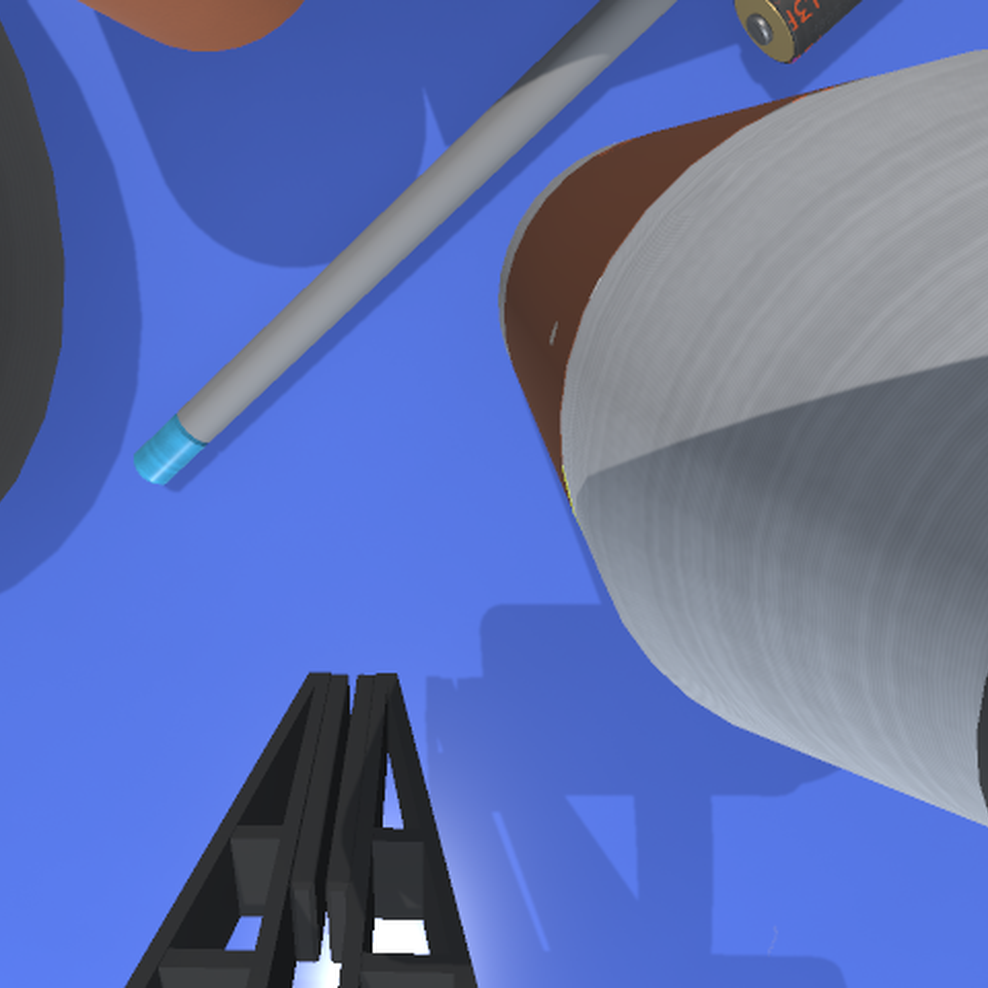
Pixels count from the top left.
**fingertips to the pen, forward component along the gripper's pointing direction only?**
54 mm

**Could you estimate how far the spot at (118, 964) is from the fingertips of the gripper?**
154 mm

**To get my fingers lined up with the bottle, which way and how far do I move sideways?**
31 mm to the right

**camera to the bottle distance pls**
40 mm

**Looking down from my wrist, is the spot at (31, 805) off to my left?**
yep

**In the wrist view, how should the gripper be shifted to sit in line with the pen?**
4 mm to the right; 54 mm up

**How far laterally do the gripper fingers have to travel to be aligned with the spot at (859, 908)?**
114 mm to the right

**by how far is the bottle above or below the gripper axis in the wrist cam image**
55 mm up

